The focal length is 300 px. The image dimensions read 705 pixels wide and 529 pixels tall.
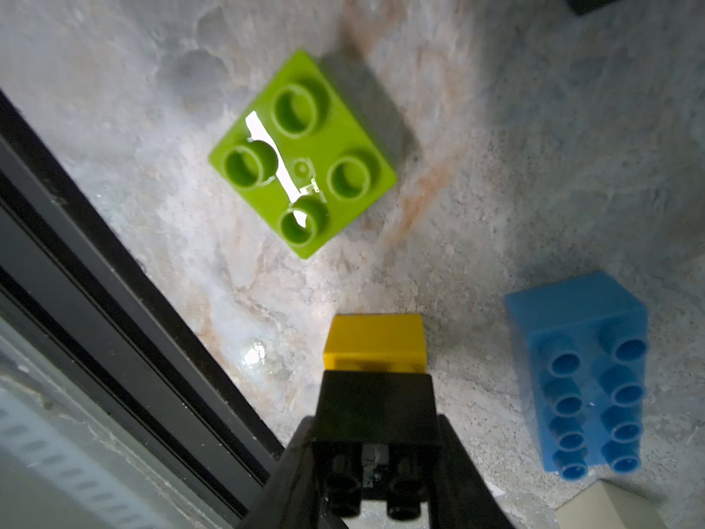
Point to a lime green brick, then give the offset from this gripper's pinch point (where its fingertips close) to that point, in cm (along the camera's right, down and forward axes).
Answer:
(302, 154), offset (-1.7, -7.2, -3.1)

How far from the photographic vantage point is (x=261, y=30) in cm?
7.0

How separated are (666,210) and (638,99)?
0.106ft

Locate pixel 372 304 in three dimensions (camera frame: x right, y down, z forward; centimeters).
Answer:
(0.7, 1.3, 10.3)

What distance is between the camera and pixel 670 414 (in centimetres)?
11.6

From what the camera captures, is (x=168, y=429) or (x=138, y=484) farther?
(x=138, y=484)

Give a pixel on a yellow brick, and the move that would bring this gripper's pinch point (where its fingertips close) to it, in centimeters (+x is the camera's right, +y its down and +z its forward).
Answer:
[373, 341], offset (0.1, -2.7, -0.1)

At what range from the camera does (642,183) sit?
76 millimetres

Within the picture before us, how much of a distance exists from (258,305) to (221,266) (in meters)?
0.02

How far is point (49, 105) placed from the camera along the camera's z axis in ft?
0.27

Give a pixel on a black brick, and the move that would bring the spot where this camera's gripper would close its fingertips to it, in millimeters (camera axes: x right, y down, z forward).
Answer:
(375, 403), offset (0, -16, -17)

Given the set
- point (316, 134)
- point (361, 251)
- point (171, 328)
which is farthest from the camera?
point (171, 328)

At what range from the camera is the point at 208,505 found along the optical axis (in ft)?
0.56

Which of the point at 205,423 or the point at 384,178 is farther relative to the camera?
the point at 205,423

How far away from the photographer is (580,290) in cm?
8.5

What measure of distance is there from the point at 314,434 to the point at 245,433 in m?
0.09

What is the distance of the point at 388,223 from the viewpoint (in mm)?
89

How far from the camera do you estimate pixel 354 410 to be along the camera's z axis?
77 mm

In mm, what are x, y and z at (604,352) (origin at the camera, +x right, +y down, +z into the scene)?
(70, 23, 79)
